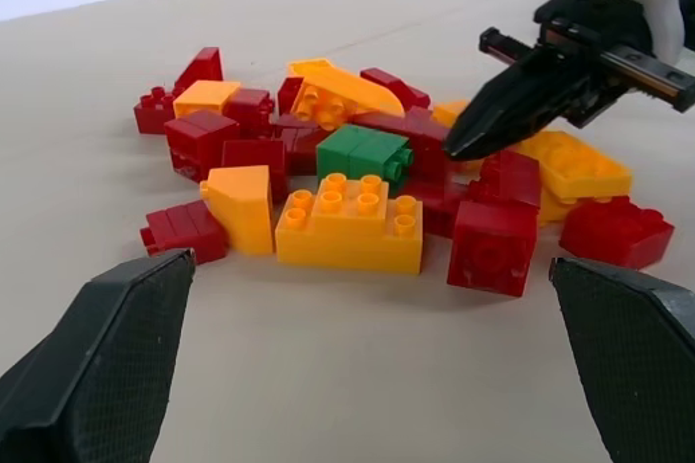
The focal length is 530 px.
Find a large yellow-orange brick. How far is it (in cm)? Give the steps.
Pixel: (236, 192)
Opposite edges: (234, 168), (239, 250)
Size in the image = sqrt((239 - 234)**2 + (250 - 168)**2) = 82 px
Actual size ~ 3.6 cm
Depth = focal length * actual size / size in the image = 530 * 3.6 / 82 = 23.3 cm
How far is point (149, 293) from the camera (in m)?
0.079
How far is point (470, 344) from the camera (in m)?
0.194
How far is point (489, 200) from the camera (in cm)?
21.9
